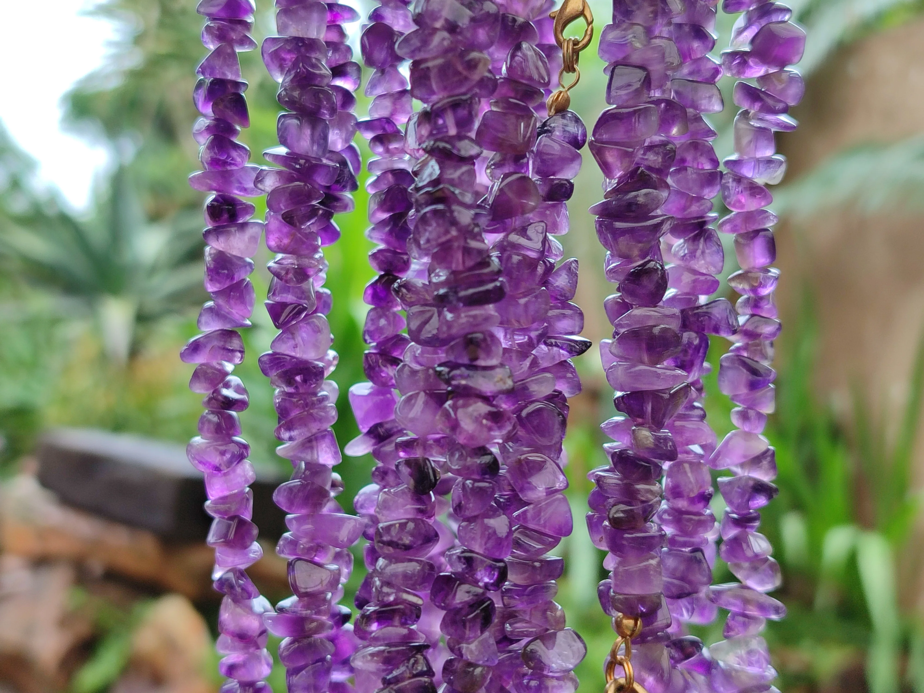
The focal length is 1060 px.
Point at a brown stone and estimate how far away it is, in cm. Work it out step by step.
Position in the image: (141, 482)
Edges: (36, 455), (284, 521)
Size in pixels = sqrt((284 - 36)**2 + (521 - 455)**2) = 257 px
True size ~ 18.0 cm
Distance from the camera = focal length * true size / size in pixels = 1060 * 18.0 / 257 = 74.2 cm
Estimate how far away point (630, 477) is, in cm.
34.3
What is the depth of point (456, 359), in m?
0.331
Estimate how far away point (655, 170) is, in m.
0.345
